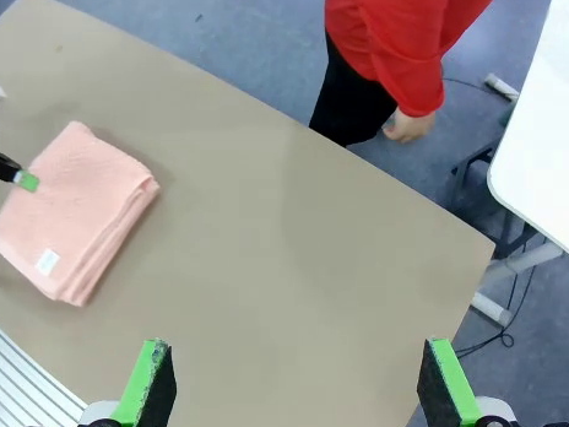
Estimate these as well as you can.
> distance from point (x=27, y=282) to point (x=484, y=317) (centimetres)? A rough figure will do.
160
> Which of the towel at (x=70, y=209) and point (x=248, y=106) is at the greater distance from the camera?
point (x=248, y=106)
> Check if point (x=488, y=120) is closer to camera than point (x=27, y=282). Reply YES or NO.
NO
> In this picture, how far from the camera is point (x=440, y=287) (centimetres)? A rough figure will do.
70
> How far would I have to move to get from the towel at (x=70, y=209) to point (x=144, y=204) in a straight line (centimetres)? A rough figure will do.
12
> Does point (x=210, y=395) lie farther from the camera than point (x=484, y=317)? Reply YES or NO.
NO
